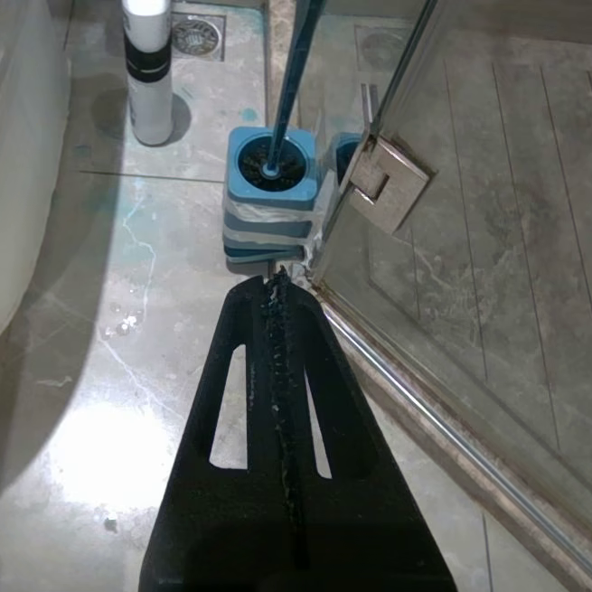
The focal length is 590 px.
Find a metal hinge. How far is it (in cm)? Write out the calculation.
Position in the image: (388, 179)
Opposite edges: (352, 163), (415, 203)
Size in pixels = √((415 - 352)² + (203 - 163)²) = 75 px
Real size ≈ 6.4 cm
Distance from the camera = focal length × real size / size in pixels = 590 × 6.4 / 75 = 50.3 cm
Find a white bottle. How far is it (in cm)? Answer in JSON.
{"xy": [151, 105], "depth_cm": 79.1}
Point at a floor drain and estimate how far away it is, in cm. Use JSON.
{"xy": [199, 30], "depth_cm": 96.8}
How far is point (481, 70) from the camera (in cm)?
38.9
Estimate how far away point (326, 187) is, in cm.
61.6
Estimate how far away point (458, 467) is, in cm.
69.5
